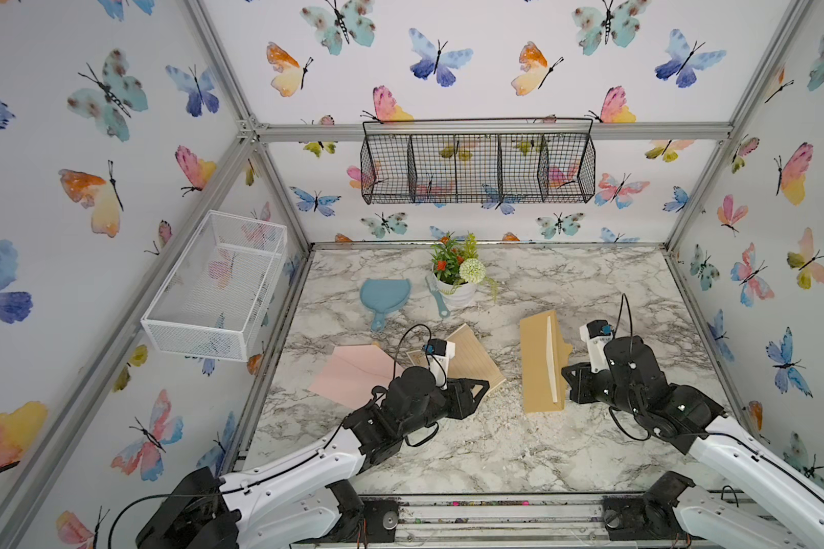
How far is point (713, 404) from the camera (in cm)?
53.7
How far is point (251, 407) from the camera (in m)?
0.956
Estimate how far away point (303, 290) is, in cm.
113.7
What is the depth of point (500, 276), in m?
1.167
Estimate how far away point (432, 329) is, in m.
1.045
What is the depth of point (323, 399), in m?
0.918
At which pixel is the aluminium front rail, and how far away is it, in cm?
(559, 520), 76.6 cm
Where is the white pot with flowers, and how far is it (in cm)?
(457, 269), 96.9 cm
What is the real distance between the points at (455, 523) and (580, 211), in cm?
90.3
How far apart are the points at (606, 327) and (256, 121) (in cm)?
93.8
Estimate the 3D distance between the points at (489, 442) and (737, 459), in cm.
49.3
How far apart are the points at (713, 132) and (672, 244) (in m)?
0.381
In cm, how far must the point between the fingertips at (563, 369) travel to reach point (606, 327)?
14.4
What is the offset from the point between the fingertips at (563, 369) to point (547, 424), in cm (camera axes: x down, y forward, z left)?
14.5, 9.7, 1.2
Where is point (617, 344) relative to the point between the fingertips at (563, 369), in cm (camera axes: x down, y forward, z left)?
-7.9, -17.2, -4.4
